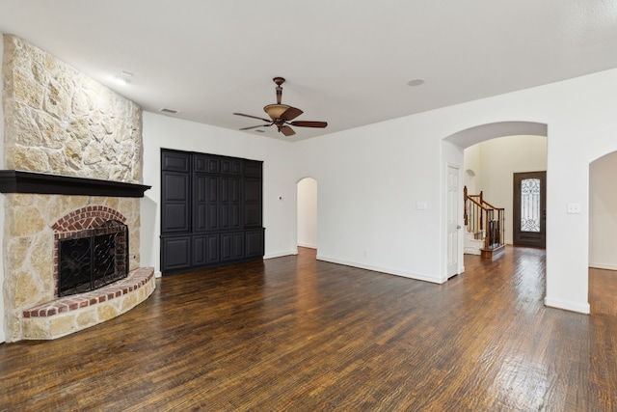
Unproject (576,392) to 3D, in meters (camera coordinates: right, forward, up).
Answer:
(1.91, 2.16, -1.33)

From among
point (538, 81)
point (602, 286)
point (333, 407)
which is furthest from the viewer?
point (602, 286)

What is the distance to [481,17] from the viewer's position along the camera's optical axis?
2574 millimetres

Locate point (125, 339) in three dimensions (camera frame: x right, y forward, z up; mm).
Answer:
(-1795, 2982, -1307)

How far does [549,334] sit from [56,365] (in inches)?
180

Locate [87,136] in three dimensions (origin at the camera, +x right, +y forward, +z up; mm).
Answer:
(-2832, 3885, 889)

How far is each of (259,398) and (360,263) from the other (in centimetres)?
433

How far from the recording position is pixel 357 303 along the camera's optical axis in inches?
159

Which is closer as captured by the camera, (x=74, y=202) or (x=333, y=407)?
(x=333, y=407)

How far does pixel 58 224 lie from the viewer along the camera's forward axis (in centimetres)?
339

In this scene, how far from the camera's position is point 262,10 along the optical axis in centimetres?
248

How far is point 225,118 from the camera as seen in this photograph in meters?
5.67

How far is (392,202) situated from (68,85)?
5.05 metres

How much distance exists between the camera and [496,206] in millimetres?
9758

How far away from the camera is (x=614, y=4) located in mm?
2412

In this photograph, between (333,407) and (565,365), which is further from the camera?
(565,365)

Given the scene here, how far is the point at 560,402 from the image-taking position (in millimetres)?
2053

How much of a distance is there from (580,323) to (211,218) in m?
5.85

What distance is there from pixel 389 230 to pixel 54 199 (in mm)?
4964

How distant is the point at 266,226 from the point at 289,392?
523 centimetres

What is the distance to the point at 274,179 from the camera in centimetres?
739

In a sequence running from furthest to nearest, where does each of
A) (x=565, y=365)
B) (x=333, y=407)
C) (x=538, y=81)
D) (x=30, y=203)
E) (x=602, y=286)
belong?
(x=602, y=286) > (x=538, y=81) > (x=30, y=203) > (x=565, y=365) > (x=333, y=407)

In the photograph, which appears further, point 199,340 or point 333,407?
point 199,340
